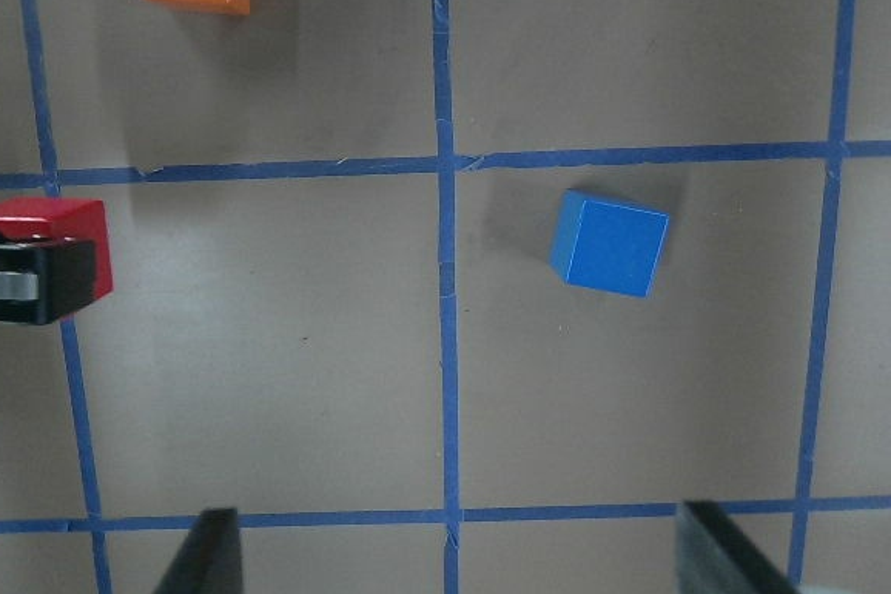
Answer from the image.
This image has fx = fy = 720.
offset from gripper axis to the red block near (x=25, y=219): 17.6 cm left / 5.9 cm up
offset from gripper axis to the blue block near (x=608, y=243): 10.2 cm right / 4.2 cm up
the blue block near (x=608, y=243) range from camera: 39.7 cm
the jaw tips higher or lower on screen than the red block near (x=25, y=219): lower
